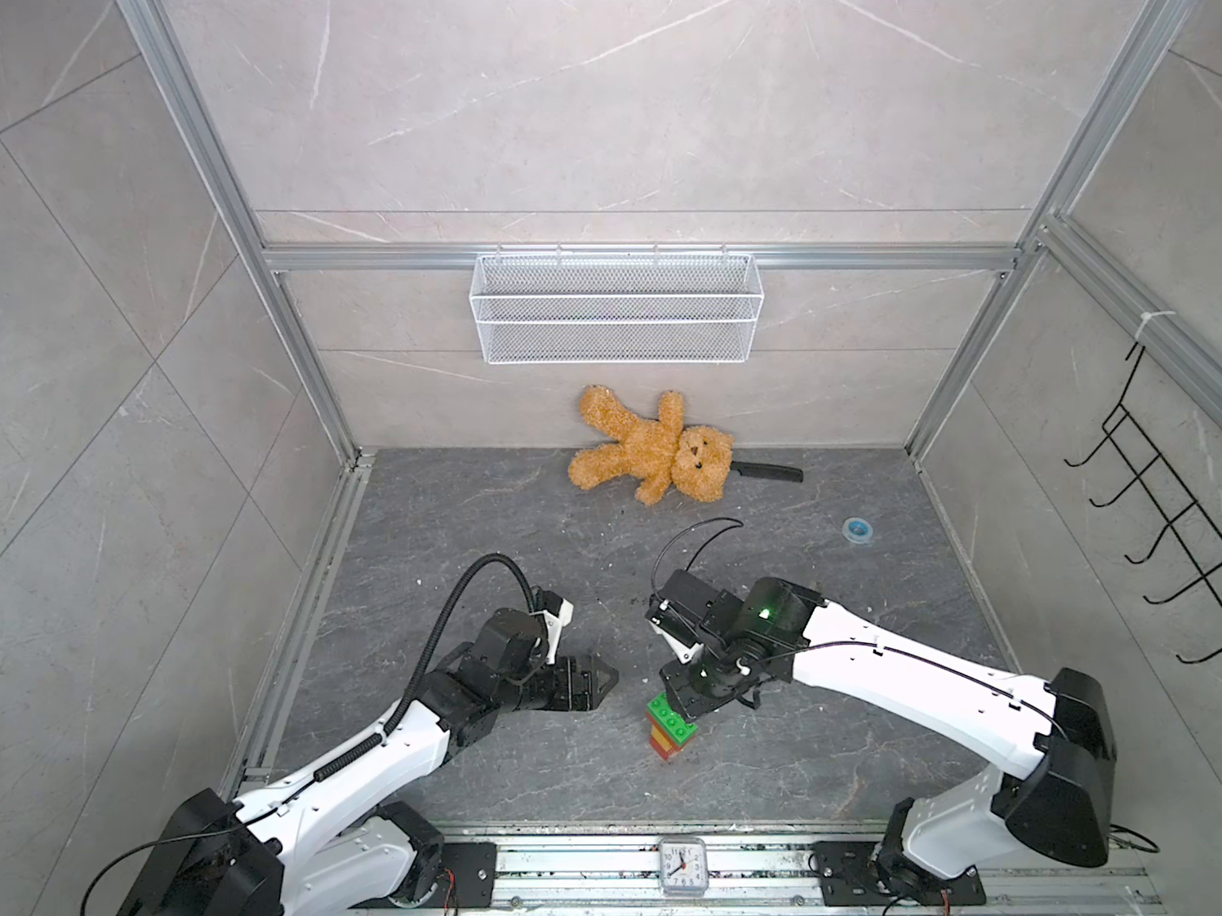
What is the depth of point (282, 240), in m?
0.931
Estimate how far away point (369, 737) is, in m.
0.522
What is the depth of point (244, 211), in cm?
87.0
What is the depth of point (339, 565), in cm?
106.5
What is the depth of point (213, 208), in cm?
85.0
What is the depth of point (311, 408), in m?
1.136
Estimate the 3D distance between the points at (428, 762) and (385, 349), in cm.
77.4
